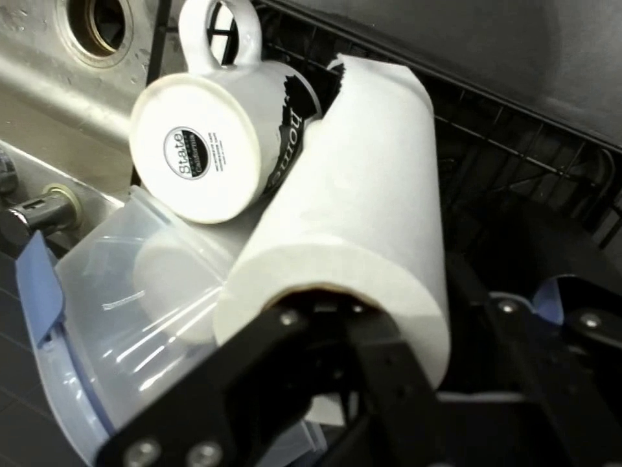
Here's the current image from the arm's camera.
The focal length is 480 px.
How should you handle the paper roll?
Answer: Grip it gently but firmly around its body so that it isn't crushed and the loose sheet doesn't tear.
Is the point at (194, 150) at a shallower depth than pixel (296, 215)? Answer yes or no.
Answer: No.
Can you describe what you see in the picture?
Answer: Your dark gripper is at a roll of white paper towel, beside a white mug and a clear plastic container with blue clips, on a black wire rack next to a metal sink.
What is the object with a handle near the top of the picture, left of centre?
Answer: It is a white mug with a black design, lying with its base towards the camera.
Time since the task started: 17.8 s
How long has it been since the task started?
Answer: 17.8 seconds
what's the real distance the point at (194, 150) to pixel (471, 301)
(in cm)
Answer: 18.4 cm.
